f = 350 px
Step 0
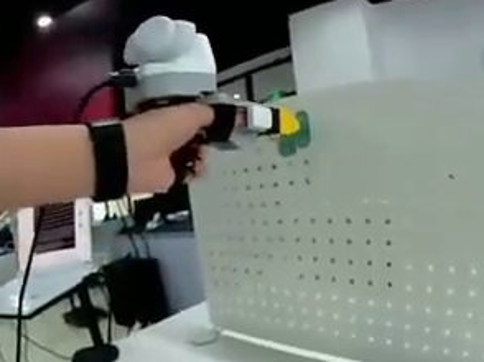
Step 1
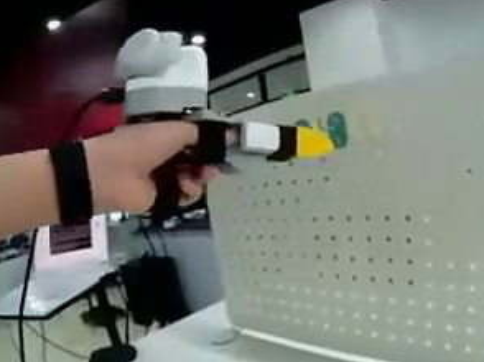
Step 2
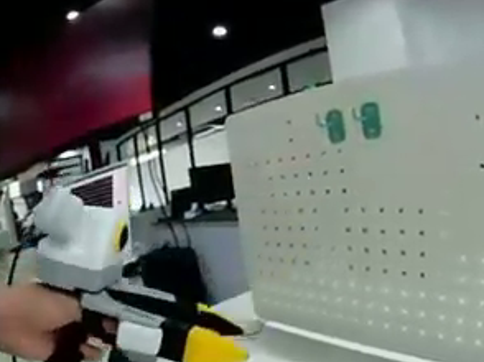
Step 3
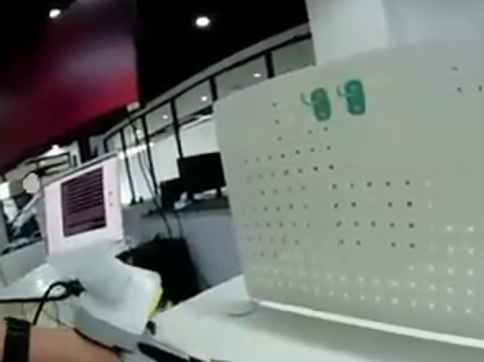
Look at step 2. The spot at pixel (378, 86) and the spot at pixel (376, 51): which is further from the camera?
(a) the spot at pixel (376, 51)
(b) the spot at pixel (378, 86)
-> a
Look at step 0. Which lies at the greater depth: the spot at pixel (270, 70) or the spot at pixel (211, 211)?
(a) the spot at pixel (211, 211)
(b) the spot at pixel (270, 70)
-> b
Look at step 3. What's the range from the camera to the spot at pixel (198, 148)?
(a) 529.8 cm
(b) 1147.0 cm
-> a
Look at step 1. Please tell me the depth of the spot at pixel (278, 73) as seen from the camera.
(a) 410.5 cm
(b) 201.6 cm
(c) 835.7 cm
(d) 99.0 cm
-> a
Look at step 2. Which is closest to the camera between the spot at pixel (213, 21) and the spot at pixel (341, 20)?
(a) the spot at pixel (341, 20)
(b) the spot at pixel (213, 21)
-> a
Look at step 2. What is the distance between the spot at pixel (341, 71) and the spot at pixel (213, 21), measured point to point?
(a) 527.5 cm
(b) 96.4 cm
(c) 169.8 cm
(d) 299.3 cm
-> c
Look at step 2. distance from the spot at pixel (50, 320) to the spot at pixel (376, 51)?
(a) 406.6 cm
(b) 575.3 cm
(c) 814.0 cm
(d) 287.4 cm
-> d
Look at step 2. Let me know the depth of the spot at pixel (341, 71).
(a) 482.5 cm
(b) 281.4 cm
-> b
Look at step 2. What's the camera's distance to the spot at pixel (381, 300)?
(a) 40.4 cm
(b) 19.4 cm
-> a
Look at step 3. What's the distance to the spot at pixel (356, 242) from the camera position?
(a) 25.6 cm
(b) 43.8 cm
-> b
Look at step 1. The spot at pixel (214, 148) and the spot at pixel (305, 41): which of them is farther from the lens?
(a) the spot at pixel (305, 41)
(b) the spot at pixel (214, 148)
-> a
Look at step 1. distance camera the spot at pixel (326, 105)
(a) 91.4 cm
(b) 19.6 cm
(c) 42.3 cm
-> c
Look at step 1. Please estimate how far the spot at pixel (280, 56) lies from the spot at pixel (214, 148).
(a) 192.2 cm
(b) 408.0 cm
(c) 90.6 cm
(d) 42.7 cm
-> b
